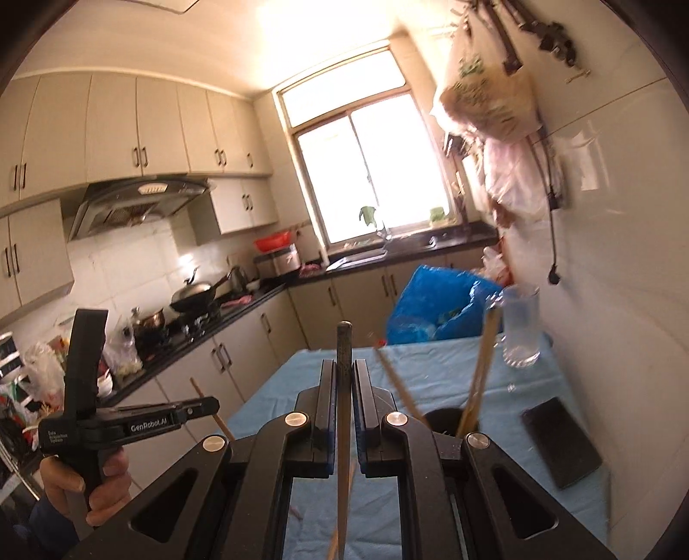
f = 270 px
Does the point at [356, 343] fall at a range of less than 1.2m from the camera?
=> nope
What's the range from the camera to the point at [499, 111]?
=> 36.4cm
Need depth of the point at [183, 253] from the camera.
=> 165.9cm
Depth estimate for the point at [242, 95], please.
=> 180.2cm
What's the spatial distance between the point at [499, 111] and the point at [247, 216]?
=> 190.0cm
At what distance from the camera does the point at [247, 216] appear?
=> 192.4cm
